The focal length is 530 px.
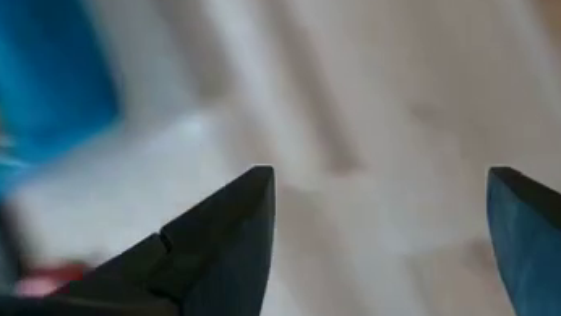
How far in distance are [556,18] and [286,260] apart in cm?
16.1

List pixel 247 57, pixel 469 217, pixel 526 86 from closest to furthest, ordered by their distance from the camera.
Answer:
pixel 526 86 < pixel 469 217 < pixel 247 57

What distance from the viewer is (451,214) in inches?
7.62

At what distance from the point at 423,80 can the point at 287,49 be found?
0.210 feet

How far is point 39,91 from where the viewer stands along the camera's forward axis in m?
0.30

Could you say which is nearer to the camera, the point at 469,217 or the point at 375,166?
the point at 469,217

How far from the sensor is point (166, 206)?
30.6cm

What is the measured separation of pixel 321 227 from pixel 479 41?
108 millimetres

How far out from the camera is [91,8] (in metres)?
0.30

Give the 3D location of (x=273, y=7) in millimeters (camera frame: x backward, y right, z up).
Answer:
(-221, -3, 64)

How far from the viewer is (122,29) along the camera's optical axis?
0.29m

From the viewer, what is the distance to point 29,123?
28.9cm

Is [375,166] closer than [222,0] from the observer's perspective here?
Yes

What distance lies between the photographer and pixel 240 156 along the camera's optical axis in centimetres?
25.7

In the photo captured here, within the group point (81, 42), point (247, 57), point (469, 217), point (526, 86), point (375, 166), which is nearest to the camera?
point (526, 86)

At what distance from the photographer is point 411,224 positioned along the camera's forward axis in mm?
206

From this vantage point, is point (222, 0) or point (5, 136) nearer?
point (222, 0)

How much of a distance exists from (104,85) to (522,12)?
0.24 metres

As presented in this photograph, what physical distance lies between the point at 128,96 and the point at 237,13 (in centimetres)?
9.9

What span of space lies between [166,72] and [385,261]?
14.7cm

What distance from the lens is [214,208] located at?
0.284 feet

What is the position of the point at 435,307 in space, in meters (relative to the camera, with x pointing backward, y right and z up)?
(-0.209, 0.062, -0.059)

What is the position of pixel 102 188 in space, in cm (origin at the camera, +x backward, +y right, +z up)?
(-34.5, -11.0, -1.9)
